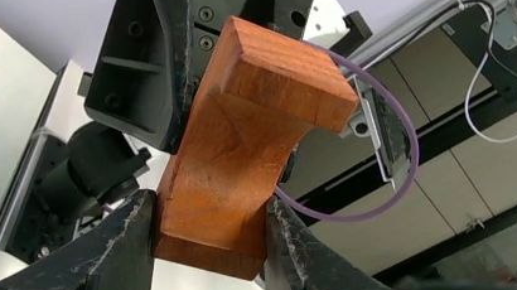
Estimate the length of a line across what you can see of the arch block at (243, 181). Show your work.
Physical size ≈ 6.5 cm
Edges: (209, 270), (299, 42)
Size in the image = √((299 - 209)² + (270 - 42)²) = 245 px
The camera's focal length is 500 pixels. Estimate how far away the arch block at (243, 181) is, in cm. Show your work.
Depth = focal length · physical size / size in the image = 500 · 6.5 / 245 = 13.3 cm
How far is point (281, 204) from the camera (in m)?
0.134
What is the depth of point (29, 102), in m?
0.683
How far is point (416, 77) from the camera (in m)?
3.267
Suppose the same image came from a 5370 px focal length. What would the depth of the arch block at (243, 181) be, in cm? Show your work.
Depth = focal length · physical size / size in the image = 5370 · 6.5 / 245 = 142.5 cm
